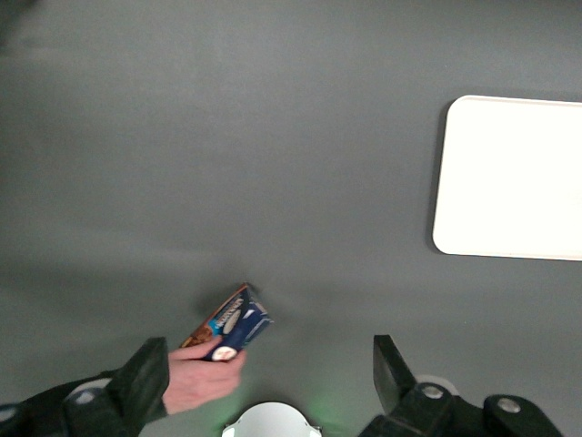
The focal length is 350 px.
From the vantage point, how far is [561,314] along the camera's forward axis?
0.619m

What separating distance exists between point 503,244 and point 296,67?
0.439 m

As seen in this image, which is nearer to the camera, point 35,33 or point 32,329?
point 35,33

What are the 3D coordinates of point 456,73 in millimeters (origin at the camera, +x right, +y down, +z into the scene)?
(236, -216, 506)

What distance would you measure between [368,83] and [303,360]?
1.580 feet

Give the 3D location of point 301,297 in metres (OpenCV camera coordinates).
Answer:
(0.014, 0.127, 0.605)

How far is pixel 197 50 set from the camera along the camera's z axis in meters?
0.492

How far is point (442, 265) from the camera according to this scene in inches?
23.25

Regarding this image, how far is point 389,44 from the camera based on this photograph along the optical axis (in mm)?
495

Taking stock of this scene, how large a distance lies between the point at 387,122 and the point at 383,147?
0.123 ft

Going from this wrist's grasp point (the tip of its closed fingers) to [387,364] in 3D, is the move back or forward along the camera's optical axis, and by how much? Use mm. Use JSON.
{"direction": "back", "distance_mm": 31}

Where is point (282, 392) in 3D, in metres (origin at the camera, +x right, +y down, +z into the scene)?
(-0.021, 0.319, 0.661)

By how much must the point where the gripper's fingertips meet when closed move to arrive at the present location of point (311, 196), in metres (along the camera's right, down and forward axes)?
(0.040, -0.095, 0.391)

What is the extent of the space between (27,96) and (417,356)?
29.52 inches

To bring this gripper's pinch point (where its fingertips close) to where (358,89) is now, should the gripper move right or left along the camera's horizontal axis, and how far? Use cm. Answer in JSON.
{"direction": "right", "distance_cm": 10.7}

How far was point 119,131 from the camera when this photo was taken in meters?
0.518

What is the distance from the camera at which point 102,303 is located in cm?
59.7

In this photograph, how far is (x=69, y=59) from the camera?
489mm

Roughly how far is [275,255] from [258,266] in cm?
3.5

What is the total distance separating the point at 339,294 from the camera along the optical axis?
60.4cm

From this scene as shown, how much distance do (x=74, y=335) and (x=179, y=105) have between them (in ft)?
1.439

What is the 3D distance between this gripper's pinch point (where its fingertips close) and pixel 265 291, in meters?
0.441

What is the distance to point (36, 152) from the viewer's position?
0.522 meters

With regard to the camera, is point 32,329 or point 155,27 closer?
point 155,27
